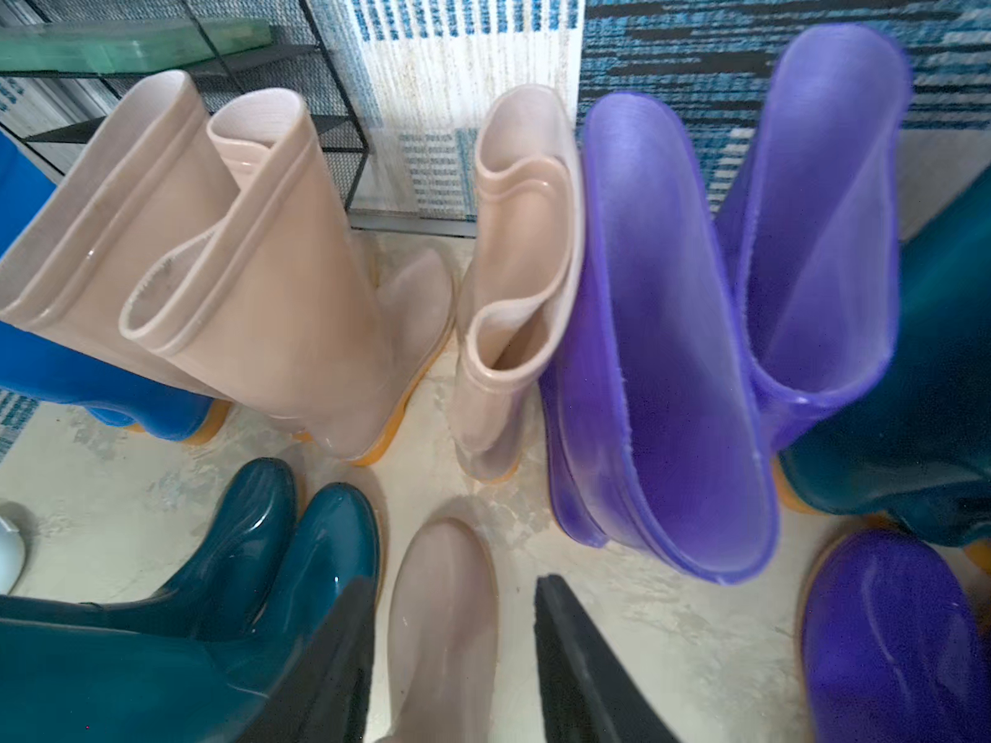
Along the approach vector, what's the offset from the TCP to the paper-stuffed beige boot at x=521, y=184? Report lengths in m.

Around 0.149 m to go.

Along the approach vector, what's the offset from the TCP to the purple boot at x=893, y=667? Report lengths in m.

Around 0.092 m to go.

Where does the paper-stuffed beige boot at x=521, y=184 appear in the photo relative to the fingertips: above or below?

The paper-stuffed beige boot at x=521, y=184 appears above the fingertips in the photo.

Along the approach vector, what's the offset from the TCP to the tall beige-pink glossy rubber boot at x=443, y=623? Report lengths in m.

Around 0.138 m to go.

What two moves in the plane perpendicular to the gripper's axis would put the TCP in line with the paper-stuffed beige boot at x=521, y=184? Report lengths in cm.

Shift 2.9 cm right and 7.2 cm up.

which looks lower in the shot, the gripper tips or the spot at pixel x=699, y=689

In the shot, the spot at pixel x=699, y=689 appears lower than the gripper tips.

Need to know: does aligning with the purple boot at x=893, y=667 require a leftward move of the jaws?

No

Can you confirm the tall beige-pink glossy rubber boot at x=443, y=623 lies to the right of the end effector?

No

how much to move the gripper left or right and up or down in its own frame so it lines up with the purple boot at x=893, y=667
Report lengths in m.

Go 0.268 m right and 0.179 m down.

